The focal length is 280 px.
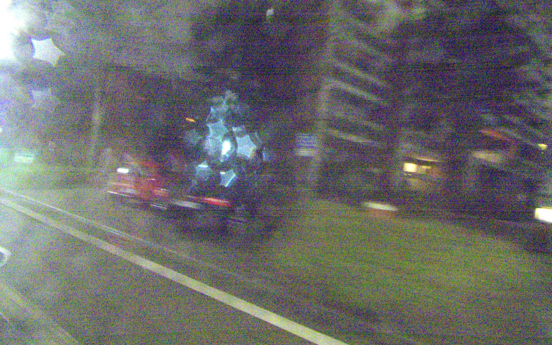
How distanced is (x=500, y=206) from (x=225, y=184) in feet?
49.4

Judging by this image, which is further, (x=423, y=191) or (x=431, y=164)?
(x=431, y=164)

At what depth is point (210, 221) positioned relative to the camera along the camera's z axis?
6.01m

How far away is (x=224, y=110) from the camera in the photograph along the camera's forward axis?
18.0 m

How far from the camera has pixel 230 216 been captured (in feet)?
20.1

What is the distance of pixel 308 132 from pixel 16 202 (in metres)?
8.80

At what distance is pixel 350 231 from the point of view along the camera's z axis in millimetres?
5058

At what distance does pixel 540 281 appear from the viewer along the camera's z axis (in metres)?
5.34

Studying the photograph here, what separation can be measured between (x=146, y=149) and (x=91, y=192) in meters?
6.44

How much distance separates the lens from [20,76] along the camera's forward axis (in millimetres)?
18930

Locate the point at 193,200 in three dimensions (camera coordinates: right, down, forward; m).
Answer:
(-1.78, 0.43, 6.08)

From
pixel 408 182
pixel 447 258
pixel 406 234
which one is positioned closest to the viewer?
pixel 447 258

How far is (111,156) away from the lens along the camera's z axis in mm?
42527

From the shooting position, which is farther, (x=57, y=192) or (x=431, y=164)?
(x=431, y=164)

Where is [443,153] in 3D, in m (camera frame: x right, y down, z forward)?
(9.46, -1.49, 16.14)

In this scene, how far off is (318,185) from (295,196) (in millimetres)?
3526

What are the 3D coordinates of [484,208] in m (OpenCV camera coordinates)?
(10.82, 1.40, 14.82)

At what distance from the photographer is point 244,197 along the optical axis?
6458 mm

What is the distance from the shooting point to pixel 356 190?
14.2m

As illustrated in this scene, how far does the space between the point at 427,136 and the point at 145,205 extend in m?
17.6

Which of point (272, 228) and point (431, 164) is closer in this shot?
point (272, 228)

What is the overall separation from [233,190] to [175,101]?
1473cm

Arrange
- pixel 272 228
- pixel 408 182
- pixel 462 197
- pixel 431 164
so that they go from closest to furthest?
pixel 272 228 < pixel 408 182 < pixel 462 197 < pixel 431 164
